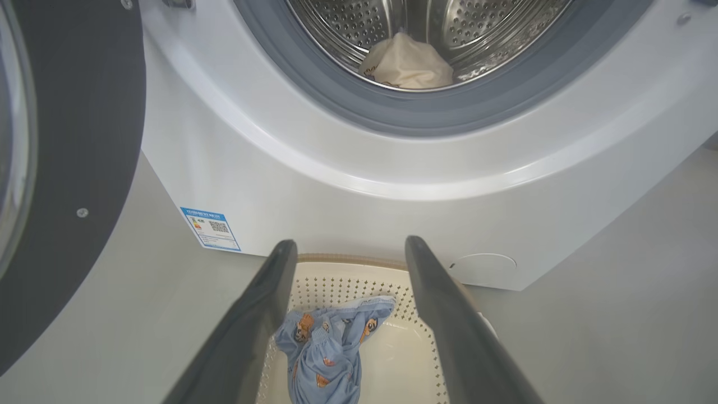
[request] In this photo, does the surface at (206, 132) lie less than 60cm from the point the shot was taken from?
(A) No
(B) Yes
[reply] (B) Yes
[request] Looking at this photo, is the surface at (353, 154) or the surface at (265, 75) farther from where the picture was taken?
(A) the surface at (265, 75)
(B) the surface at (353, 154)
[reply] (B) the surface at (353, 154)
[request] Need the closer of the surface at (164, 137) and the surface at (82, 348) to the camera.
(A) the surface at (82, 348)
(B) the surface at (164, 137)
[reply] (B) the surface at (164, 137)
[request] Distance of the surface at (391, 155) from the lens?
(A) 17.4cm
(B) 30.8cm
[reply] (B) 30.8cm
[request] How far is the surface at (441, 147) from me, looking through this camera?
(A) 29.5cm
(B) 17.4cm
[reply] (A) 29.5cm
